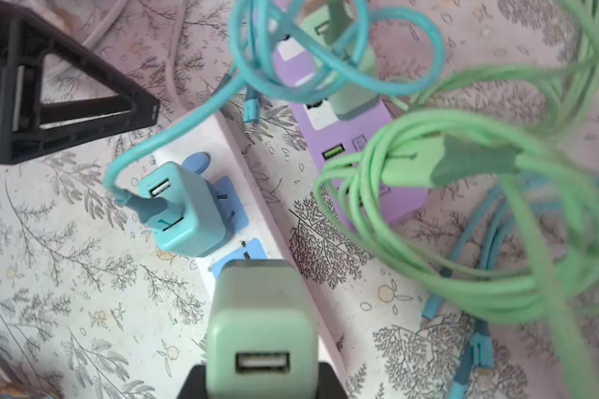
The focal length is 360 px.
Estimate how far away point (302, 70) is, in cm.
22.7
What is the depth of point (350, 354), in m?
0.213
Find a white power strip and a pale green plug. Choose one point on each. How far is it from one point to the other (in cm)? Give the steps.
White power strip: at (259, 239), depth ≈ 21.3 cm
Pale green plug: at (263, 338), depth ≈ 8.0 cm
Difference across the image ≈ 0.2 cm
Depth difference = 21.3 - 8.0 = 13.3 cm
Distance = √(difference across the image² + depth difference²) = √(0.2² + 13.3²) = 13.3 cm
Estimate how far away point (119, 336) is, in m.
0.257
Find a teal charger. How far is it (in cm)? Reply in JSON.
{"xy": [195, 237], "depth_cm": 18.0}
